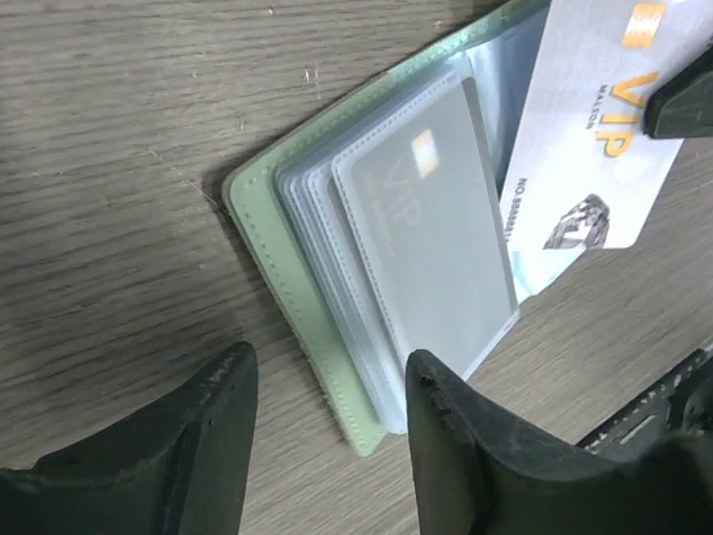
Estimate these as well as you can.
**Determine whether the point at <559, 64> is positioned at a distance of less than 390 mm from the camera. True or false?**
True.

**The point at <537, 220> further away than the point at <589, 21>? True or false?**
True.

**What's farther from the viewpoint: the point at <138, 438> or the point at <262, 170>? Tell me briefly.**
Looks like the point at <262, 170>.

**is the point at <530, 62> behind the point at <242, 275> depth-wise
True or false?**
True.

